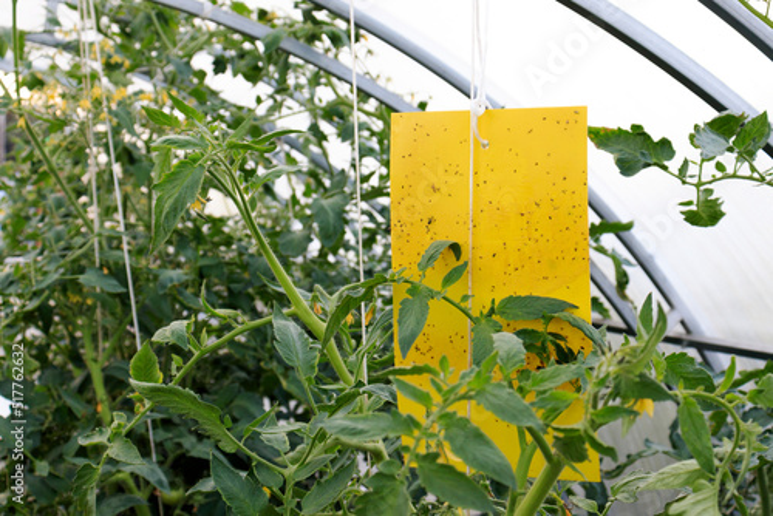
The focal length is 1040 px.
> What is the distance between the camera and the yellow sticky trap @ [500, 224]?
About 105.7 cm.
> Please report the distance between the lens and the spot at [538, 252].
About 105.1 cm.
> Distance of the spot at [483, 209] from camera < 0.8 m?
No.
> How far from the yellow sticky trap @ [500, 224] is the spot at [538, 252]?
About 4.8 cm.
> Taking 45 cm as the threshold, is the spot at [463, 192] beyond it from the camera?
Yes.
